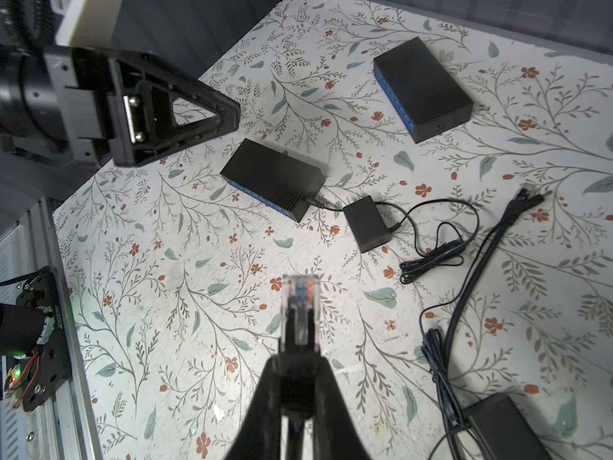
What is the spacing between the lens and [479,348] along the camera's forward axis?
0.234 metres

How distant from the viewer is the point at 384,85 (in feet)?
1.182

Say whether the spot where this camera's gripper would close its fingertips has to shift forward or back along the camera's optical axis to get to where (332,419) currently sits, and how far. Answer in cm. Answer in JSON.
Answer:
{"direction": "back", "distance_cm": 2.9}

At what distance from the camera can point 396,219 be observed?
0.300m

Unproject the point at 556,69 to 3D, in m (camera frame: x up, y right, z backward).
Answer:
(0.178, 0.296, -0.311)

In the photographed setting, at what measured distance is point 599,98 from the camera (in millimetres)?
285

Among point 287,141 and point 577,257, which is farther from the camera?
point 287,141

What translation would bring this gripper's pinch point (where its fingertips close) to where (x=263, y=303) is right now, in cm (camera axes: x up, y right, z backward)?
(-3.3, -4.8, -21.3)

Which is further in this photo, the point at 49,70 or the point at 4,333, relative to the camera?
the point at 4,333

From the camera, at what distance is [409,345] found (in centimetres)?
25.0

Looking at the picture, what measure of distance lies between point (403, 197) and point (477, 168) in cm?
8.4

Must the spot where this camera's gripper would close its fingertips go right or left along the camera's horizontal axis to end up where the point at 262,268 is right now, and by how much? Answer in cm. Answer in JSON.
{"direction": "left", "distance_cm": 5.2}

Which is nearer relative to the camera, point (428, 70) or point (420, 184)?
point (420, 184)

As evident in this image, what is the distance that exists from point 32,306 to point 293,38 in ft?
2.077

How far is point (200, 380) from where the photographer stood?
295 millimetres

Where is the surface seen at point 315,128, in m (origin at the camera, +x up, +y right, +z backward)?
(0.144, 0.013, -0.389)

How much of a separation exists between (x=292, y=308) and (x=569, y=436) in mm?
262

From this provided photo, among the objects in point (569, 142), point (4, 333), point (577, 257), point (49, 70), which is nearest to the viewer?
point (49, 70)

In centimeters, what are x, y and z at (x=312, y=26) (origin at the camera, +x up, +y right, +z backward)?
(36.8, 1.0, -48.9)

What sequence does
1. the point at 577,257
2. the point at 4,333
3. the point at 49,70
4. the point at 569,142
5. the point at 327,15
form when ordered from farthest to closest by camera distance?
the point at 327,15 → the point at 4,333 → the point at 569,142 → the point at 577,257 → the point at 49,70

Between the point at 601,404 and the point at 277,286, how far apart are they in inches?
11.18

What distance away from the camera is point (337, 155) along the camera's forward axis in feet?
1.176

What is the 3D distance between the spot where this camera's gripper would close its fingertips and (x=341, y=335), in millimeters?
187

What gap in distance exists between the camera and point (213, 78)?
52.0 centimetres

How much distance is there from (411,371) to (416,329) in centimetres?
3.5

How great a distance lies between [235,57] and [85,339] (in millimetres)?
541

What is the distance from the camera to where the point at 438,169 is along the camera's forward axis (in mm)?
308
